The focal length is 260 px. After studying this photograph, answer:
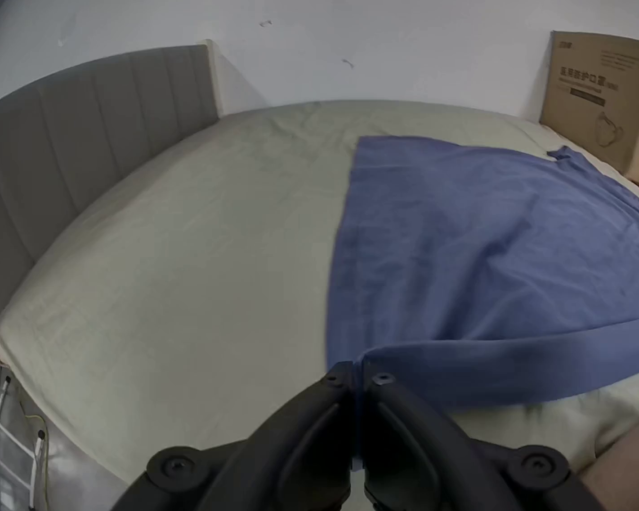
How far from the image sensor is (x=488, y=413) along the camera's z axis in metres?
0.107

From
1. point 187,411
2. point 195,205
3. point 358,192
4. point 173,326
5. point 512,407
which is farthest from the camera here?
point 195,205

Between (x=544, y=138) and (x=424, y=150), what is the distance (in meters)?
0.594

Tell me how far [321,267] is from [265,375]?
0.096m

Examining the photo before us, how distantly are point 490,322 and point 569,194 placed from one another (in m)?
0.329

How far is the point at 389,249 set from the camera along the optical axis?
0.688 feet

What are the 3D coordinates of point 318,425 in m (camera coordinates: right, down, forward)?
(-0.002, 0.050, 0.065)

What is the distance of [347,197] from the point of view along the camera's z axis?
0.939 ft

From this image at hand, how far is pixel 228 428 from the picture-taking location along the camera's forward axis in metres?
0.120

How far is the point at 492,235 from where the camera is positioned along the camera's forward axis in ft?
0.651

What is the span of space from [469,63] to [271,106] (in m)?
0.880

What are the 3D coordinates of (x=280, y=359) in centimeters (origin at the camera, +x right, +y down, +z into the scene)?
(-2.6, 6.4, 15.1)

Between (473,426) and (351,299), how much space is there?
117mm

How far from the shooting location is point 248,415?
0.125 metres

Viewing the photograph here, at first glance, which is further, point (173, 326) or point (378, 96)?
point (378, 96)

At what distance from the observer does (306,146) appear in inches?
17.79

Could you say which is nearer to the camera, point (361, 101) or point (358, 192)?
point (358, 192)

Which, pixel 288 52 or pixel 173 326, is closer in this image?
pixel 173 326

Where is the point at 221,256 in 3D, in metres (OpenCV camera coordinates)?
(-0.094, 0.001, 0.234)

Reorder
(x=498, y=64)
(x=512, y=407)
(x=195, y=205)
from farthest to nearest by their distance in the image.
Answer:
(x=498, y=64), (x=195, y=205), (x=512, y=407)

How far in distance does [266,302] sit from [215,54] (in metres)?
1.222

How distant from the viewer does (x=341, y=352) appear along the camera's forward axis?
0.150m

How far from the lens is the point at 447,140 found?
0.434 meters
